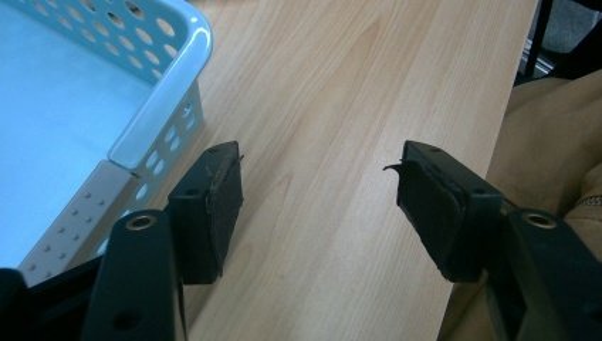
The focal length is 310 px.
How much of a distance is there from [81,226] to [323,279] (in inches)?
5.02

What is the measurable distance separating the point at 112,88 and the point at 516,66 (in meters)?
0.30

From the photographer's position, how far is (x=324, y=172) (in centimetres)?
19.9

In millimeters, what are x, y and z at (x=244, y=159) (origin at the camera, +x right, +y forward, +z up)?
(-35, 191, 7)

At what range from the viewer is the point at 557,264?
2.24 inches

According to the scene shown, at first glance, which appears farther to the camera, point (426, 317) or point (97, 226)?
point (426, 317)

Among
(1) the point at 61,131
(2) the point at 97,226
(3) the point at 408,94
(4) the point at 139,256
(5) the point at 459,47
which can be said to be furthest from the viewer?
(5) the point at 459,47

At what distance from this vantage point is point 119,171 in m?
0.10

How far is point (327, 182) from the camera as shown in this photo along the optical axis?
0.647ft

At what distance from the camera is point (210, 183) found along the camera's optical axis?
81 mm

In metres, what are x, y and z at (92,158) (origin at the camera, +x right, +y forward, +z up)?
(-0.119, 0.174, 0.007)

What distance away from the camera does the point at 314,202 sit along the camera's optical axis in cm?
19.2

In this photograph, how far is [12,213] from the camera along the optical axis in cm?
16.0

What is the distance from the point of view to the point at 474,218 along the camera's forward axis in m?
0.07

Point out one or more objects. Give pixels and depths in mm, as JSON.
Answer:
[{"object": "tan sleeve", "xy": [554, 142], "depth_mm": 240}, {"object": "light blue basket", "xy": [156, 120], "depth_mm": 106}]

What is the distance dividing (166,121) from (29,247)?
0.397 ft

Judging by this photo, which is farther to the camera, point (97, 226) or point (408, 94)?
point (408, 94)

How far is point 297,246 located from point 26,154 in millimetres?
160
